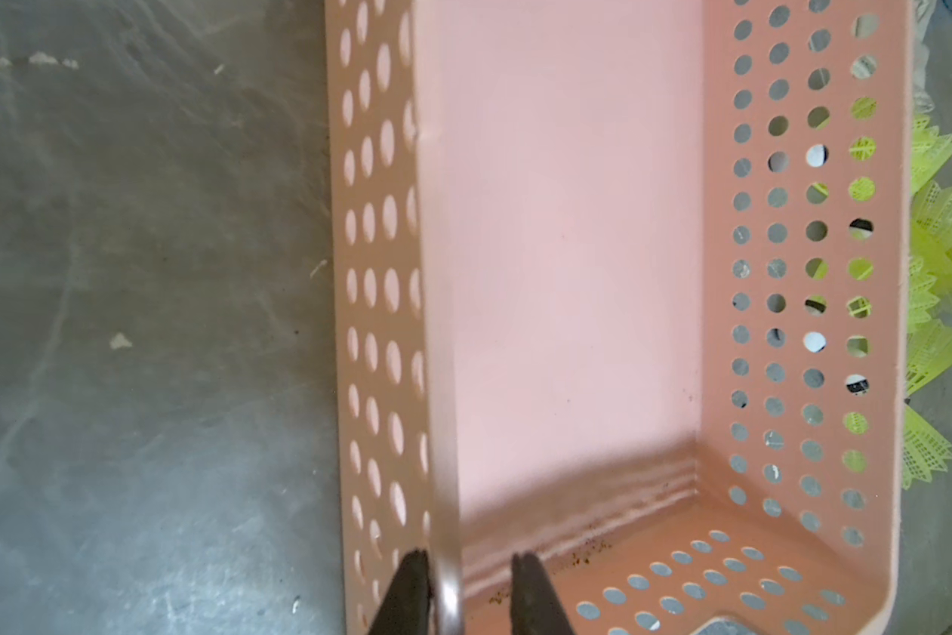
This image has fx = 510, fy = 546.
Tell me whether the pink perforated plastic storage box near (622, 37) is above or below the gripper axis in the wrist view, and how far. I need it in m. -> up 0.082
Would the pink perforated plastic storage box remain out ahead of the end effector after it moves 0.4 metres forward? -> no
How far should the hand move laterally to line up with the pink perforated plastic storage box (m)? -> right 0.070
